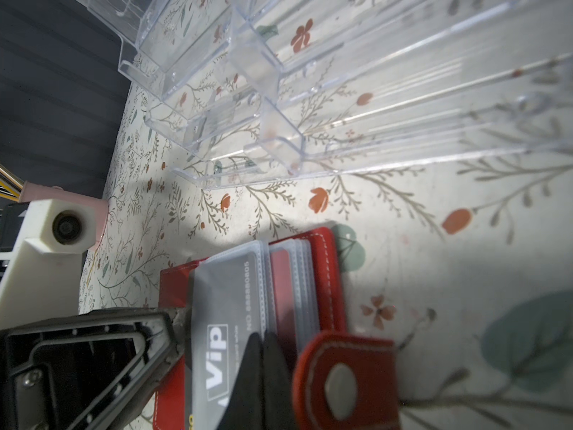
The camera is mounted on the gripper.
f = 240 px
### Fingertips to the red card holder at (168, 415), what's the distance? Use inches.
3.3 in

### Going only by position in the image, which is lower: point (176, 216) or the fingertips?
The fingertips

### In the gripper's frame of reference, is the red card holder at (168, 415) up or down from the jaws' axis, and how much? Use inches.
Down: 2.5 in

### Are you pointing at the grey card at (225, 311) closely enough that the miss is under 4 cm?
Yes

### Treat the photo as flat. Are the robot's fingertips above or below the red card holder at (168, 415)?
Above

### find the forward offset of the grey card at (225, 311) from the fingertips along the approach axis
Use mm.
15 mm

